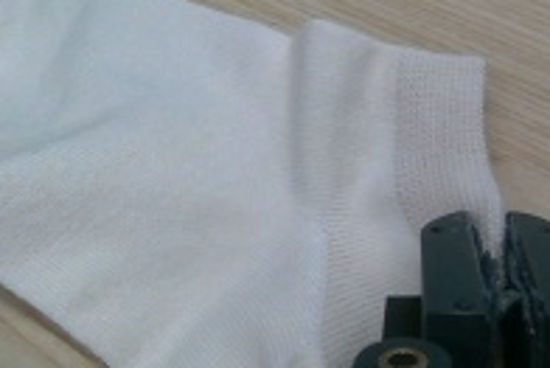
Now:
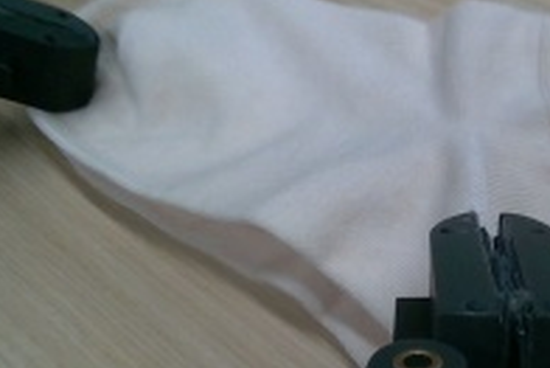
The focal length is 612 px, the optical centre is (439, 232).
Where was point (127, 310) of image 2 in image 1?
out of view
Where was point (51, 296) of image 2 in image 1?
out of view
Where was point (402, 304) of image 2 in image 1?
on the gripper
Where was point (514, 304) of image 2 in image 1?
on the gripper
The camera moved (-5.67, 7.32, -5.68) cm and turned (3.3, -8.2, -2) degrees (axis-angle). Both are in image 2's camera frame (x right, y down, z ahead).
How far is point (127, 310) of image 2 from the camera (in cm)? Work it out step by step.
In image 1: out of view, so can't triangulate
Depth ≈ 14.9 cm
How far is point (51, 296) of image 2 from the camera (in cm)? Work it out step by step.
In image 1: out of view, so can't triangulate
Depth ≈ 15.4 cm
